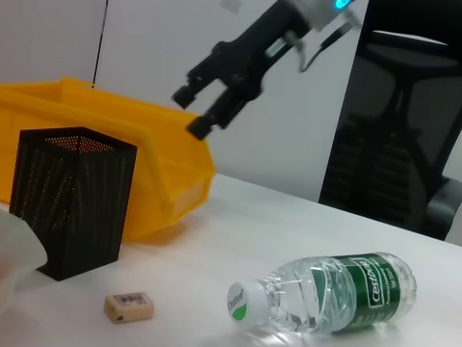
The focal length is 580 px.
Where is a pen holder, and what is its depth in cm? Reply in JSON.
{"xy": [73, 173], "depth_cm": 46.2}
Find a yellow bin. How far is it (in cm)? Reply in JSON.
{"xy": [173, 168], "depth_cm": 68.1}
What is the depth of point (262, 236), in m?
0.677
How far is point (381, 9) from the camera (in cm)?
179.4
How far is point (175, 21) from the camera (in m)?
0.919
